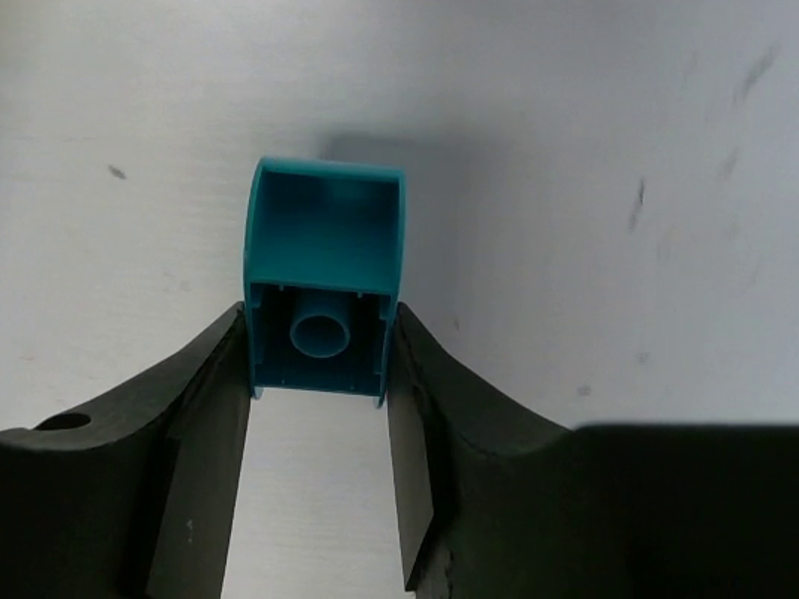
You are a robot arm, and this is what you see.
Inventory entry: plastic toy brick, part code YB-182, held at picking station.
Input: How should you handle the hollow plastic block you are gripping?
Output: Keep a steady, moderate grip on its sides so it doesn't slip or twist.
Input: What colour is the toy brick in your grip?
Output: The toy brick is teal.
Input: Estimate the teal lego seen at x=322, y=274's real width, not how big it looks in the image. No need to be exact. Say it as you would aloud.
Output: three centimetres
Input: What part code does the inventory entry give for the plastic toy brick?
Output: The part code is YB-182.
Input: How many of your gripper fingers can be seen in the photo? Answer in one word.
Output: Two
